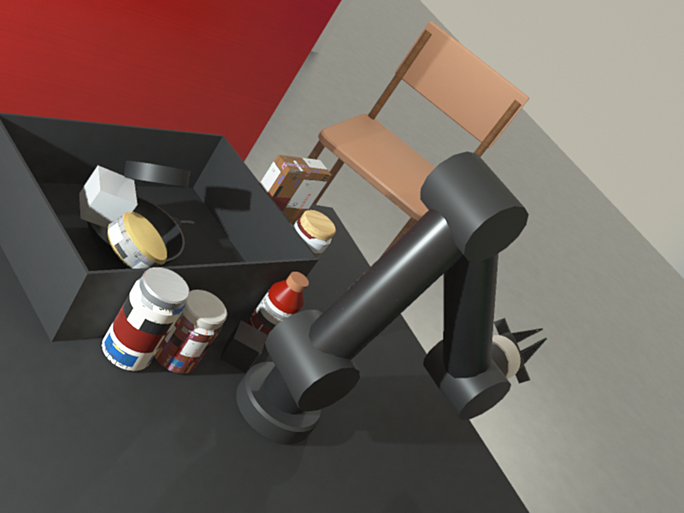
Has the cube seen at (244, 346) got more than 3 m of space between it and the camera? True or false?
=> False.
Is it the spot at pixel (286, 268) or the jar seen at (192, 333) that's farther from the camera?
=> The spot at pixel (286, 268).
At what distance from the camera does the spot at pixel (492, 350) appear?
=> Approximately 1.203 m.
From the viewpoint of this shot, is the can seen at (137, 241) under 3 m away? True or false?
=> True.
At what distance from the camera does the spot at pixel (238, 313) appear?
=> Approximately 1.198 m.
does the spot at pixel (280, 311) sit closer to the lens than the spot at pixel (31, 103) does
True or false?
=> True.
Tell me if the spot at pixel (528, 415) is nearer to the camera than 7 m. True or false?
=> True.
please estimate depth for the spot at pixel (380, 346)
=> Approximately 1.359 m.
